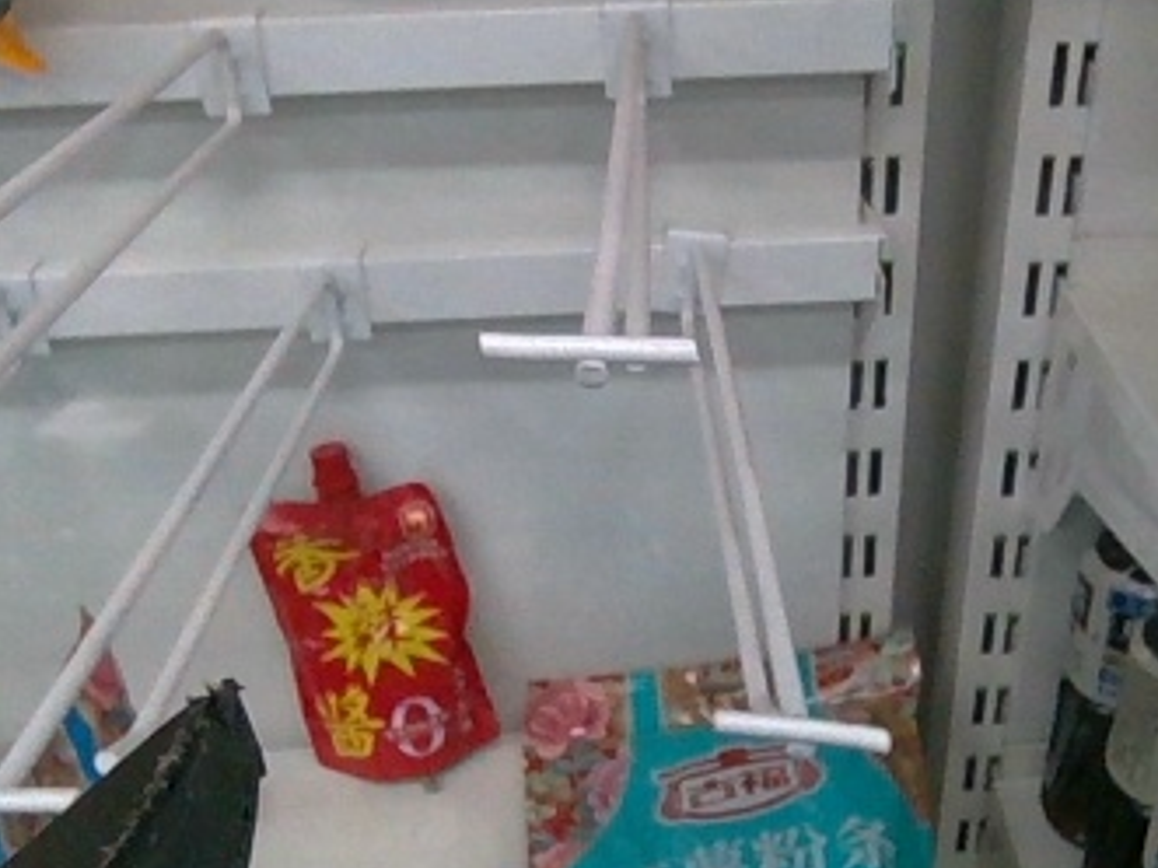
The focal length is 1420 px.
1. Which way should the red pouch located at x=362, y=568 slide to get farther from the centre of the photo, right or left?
left
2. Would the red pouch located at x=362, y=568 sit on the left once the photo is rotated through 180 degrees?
no
